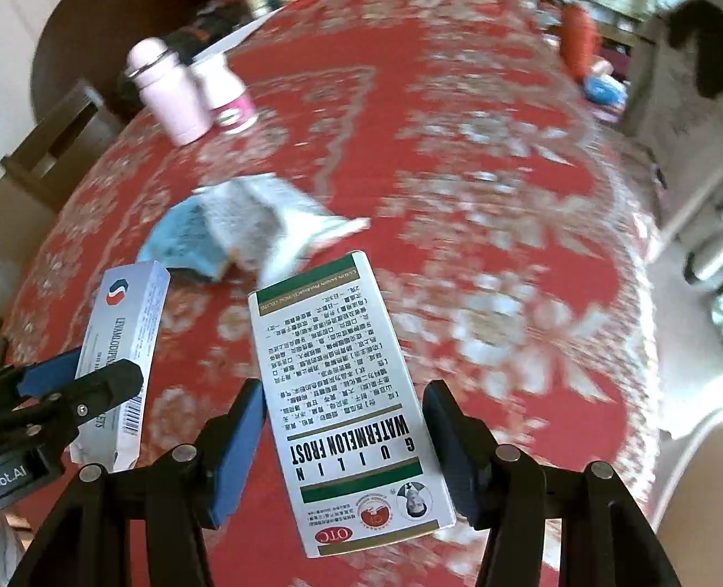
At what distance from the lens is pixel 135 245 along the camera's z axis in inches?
12.07

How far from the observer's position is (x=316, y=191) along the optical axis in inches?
11.07

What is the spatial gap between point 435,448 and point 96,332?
6.99 inches

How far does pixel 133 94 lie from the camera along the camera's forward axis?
681mm

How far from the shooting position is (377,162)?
0.941 feet

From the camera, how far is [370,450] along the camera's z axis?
94 millimetres

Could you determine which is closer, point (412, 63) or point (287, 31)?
point (412, 63)

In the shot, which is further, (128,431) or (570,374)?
(570,374)

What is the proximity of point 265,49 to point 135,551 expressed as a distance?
82.4 cm

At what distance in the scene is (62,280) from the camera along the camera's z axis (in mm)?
321

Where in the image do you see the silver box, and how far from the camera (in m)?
(129,330), 0.141 m

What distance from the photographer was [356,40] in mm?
478

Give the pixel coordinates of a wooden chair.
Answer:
(36,177)

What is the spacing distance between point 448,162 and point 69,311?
1.439 ft

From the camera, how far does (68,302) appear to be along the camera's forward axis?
294 millimetres

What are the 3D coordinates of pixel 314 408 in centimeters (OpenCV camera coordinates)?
(-1.5, 3.7, 10.3)

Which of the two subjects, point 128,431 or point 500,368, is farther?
point 500,368

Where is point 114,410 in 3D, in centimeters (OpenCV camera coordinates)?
(-11.3, 5.4, 11.8)

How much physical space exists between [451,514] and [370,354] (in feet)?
0.188
